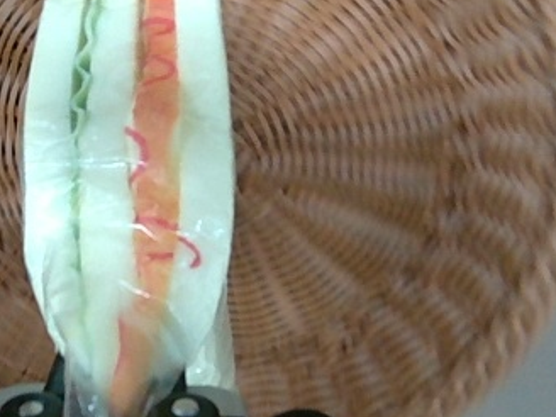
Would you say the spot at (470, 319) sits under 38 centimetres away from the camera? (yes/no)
Yes.

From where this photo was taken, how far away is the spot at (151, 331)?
13.0 centimetres.

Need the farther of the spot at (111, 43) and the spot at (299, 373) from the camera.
The spot at (299, 373).

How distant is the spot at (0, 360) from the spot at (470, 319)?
20.2 centimetres.

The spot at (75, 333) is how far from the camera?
12.7 centimetres.

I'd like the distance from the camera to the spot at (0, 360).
28.9 centimetres.

